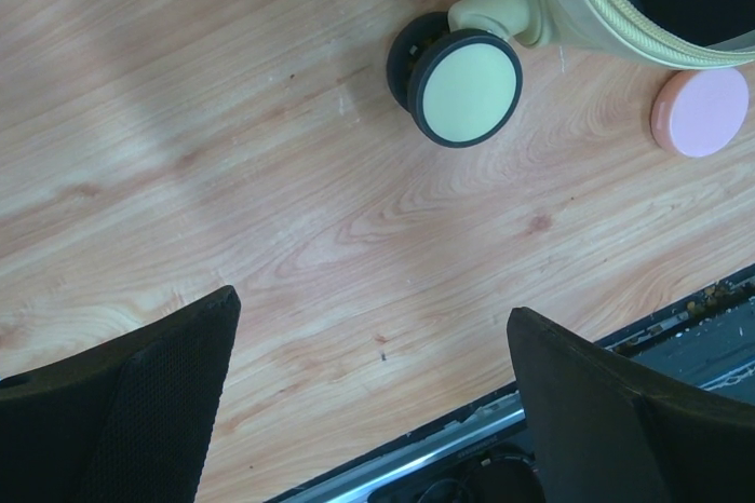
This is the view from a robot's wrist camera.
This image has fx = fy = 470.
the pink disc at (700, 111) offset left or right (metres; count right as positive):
0.196
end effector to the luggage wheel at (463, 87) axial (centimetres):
11.2
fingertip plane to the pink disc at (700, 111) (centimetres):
16.6
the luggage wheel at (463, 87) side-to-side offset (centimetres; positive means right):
4.0
